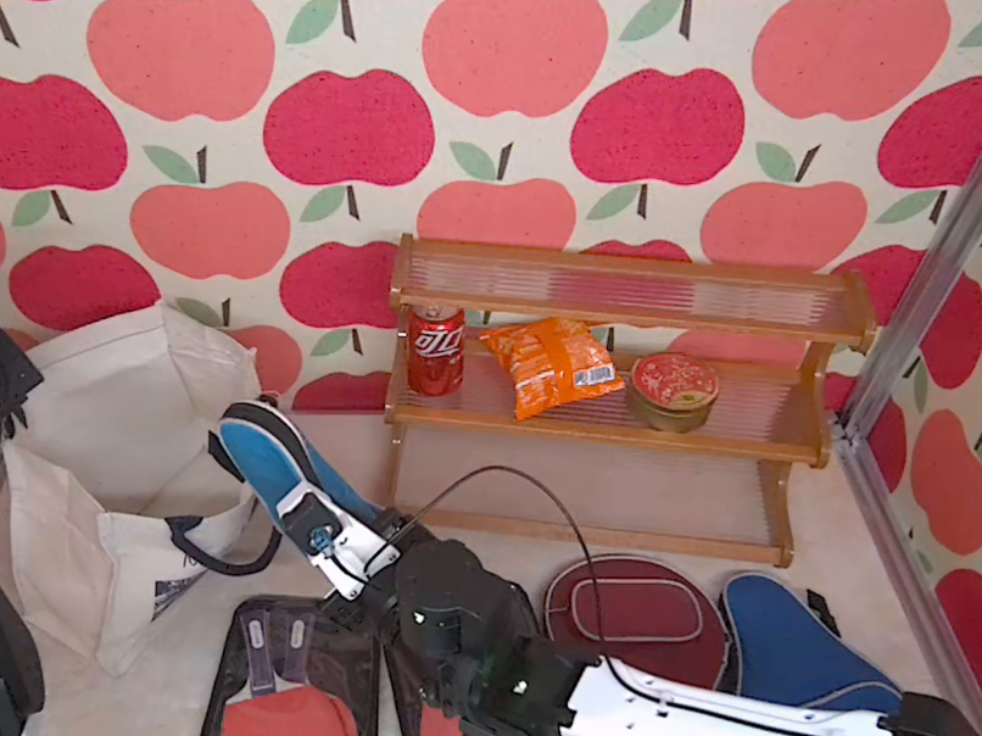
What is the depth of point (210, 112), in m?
0.957
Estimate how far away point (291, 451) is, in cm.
69.5
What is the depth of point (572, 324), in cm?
103.7
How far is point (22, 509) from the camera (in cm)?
90.7
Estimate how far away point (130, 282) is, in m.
1.102
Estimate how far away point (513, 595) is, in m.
1.018
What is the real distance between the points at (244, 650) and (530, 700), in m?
0.460
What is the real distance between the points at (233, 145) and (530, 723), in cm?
72.1
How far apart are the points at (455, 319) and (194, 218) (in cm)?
33.5
